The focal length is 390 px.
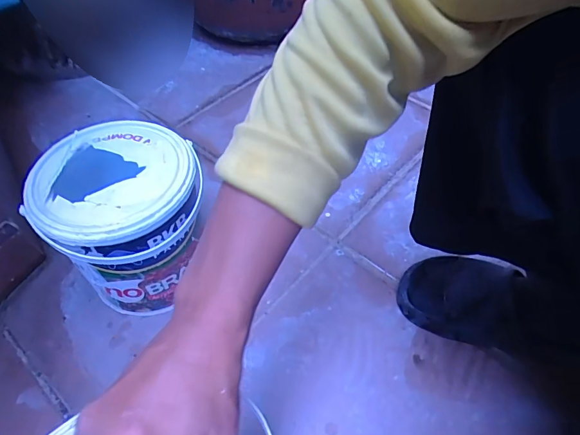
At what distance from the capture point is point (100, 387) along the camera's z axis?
1.575 feet

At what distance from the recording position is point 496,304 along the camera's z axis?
47.8 centimetres

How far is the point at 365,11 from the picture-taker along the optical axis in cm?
21.2

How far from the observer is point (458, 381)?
0.484m

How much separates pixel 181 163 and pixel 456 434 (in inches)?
17.38

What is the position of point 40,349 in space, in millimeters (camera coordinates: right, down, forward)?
(-325, 172, 511)

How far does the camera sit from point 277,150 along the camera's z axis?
0.223 m

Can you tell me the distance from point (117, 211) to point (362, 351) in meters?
0.342

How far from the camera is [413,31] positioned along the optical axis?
8.54 inches

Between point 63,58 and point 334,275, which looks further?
point 63,58

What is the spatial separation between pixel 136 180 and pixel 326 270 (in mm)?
293

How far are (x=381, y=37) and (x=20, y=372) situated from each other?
561 millimetres

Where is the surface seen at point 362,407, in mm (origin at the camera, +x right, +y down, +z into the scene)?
(87, 225, 466)

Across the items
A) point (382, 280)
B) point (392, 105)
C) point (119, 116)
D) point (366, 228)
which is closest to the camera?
point (392, 105)

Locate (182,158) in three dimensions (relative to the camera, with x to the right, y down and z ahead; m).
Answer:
(-0.123, -0.068, 0.451)

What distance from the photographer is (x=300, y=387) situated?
479 millimetres

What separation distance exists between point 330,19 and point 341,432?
424mm

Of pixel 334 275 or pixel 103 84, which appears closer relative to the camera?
pixel 334 275

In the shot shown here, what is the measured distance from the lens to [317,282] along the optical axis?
22.35 inches

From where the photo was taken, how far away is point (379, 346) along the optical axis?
511mm

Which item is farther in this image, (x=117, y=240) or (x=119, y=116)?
(x=119, y=116)

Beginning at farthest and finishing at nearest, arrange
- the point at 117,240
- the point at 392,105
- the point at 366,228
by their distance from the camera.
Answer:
the point at 366,228 > the point at 117,240 > the point at 392,105

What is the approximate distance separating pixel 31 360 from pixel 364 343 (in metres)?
0.430
